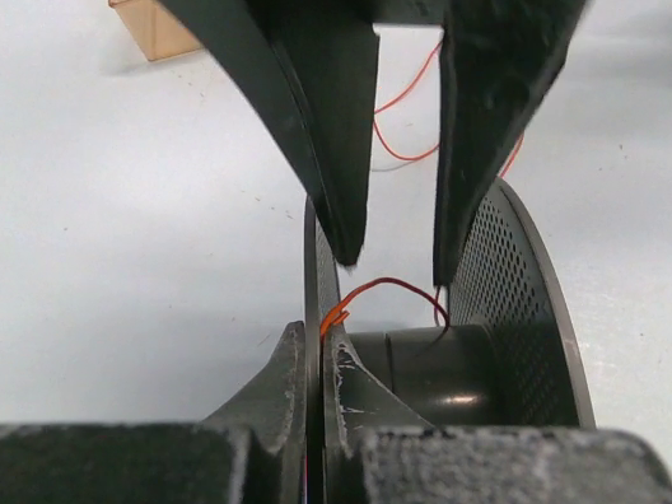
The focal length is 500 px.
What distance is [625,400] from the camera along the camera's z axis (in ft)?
0.94

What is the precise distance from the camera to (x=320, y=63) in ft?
0.41

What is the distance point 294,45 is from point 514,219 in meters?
0.09

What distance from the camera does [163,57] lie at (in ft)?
1.54

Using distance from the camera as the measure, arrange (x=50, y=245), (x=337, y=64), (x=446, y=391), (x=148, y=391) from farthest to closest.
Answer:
(x=50, y=245) → (x=148, y=391) → (x=446, y=391) → (x=337, y=64)

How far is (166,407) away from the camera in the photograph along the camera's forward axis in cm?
31.8

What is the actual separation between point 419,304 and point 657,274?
0.15m

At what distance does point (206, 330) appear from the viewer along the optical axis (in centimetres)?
34.0

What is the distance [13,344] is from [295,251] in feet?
0.72

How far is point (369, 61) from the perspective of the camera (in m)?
0.16

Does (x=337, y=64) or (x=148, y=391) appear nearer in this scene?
(x=337, y=64)

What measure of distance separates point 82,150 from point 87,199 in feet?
0.18

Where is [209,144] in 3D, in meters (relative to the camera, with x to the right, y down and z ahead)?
(-0.106, -0.089, 0.417)

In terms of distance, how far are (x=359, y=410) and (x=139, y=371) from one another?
0.29m

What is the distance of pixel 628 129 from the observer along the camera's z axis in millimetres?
373

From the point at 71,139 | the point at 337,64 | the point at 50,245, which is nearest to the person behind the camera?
the point at 337,64

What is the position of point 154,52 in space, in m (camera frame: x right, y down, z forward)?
(-0.169, -0.185, 0.465)

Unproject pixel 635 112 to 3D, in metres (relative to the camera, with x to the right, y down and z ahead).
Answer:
(0.224, -0.104, 0.378)

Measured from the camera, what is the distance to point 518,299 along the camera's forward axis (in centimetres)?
16.2

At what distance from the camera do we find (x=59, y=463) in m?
0.03

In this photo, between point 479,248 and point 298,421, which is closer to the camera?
point 298,421

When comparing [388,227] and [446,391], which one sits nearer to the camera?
[446,391]

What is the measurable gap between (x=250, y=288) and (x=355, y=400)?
27.0cm
